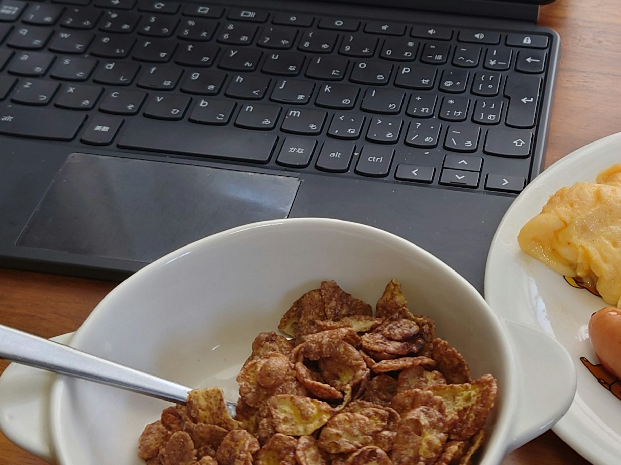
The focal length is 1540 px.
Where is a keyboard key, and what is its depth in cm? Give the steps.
Position in the image: (197, 140)
Opposite edges: (121, 133), (274, 147)
Size in the image = sqrt((274 - 121)^2 + (147 - 133)^2) = 154 px
Real size ≈ 6.1 cm
Depth = focal length * real size / size in the image = 1540 * 6.1 / 154 = 61.0 cm
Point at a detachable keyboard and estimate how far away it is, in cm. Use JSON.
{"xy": [246, 103], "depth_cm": 63.3}
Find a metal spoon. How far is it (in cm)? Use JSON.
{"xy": [12, 344], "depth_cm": 44.3}
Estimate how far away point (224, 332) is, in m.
0.503
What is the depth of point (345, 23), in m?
0.680
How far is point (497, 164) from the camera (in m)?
0.593
